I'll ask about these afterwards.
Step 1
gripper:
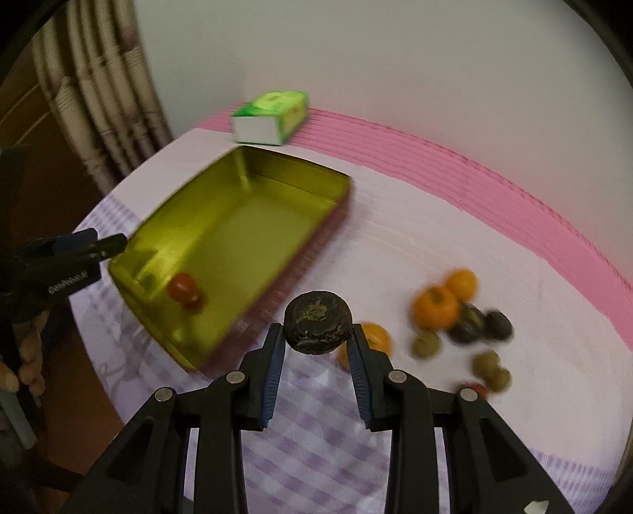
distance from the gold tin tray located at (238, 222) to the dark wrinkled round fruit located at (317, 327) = 21.2 cm
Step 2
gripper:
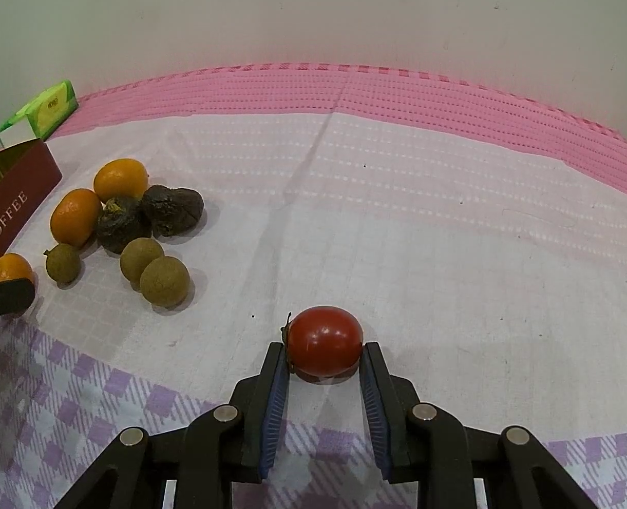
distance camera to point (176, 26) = 34.6 cm
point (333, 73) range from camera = 34.7 cm
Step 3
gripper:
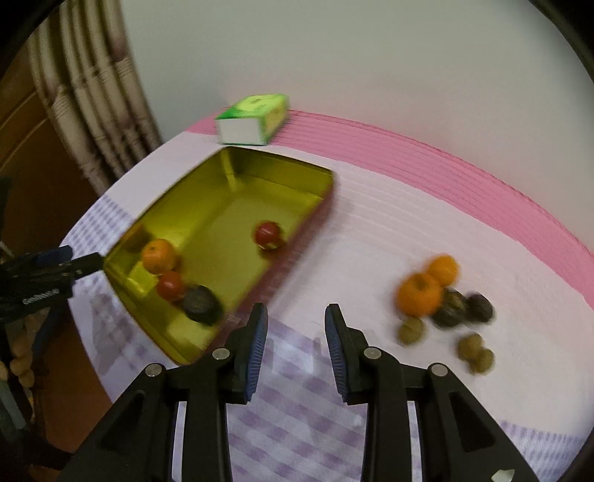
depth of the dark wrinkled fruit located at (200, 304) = 18.7 cm
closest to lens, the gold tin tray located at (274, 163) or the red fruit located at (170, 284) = the red fruit
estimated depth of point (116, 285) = 18.8 cm
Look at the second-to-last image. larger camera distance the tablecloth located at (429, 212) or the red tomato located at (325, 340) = the tablecloth
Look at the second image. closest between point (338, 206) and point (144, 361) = point (144, 361)
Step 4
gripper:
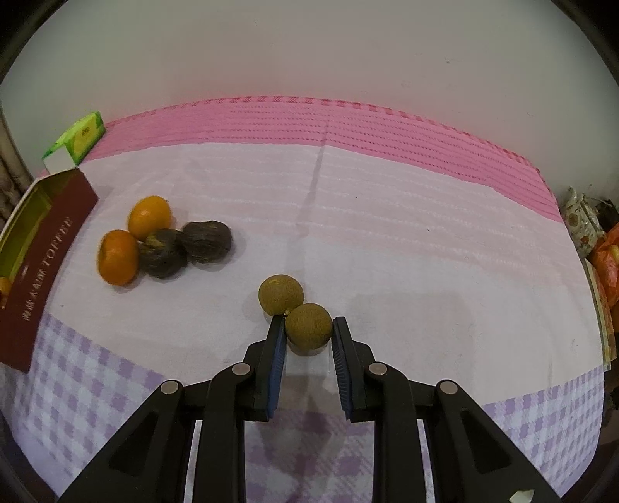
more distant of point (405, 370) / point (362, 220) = point (362, 220)
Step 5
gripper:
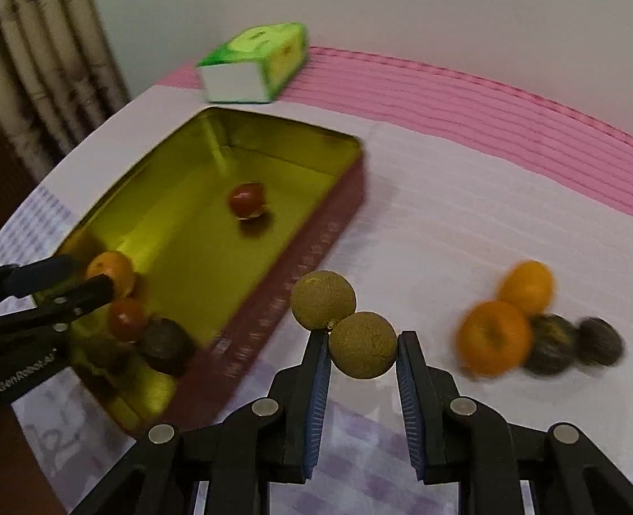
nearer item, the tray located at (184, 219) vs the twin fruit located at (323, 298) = the twin fruit
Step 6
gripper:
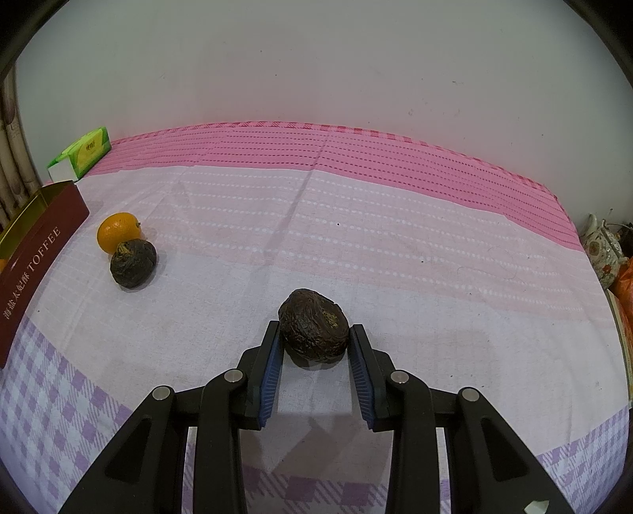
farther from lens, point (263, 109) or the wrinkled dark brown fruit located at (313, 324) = point (263, 109)
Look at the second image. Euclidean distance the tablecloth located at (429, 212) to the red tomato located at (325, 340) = 11.5 cm
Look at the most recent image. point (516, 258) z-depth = 17.9 cm
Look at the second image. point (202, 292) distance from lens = 15.1 cm
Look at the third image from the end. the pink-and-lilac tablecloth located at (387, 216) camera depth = 19.5 cm
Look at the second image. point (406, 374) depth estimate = 12.0 cm
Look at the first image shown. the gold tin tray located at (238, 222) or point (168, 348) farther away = the gold tin tray located at (238, 222)
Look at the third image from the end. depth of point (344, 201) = 20.1 cm
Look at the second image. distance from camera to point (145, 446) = 6.0 cm
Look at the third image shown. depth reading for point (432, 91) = 27.3 cm
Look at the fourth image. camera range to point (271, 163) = 22.7 cm
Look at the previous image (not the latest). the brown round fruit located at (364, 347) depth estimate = 10.9 cm
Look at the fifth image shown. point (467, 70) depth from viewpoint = 36.8 cm
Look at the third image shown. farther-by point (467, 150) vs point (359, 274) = 8.9 cm
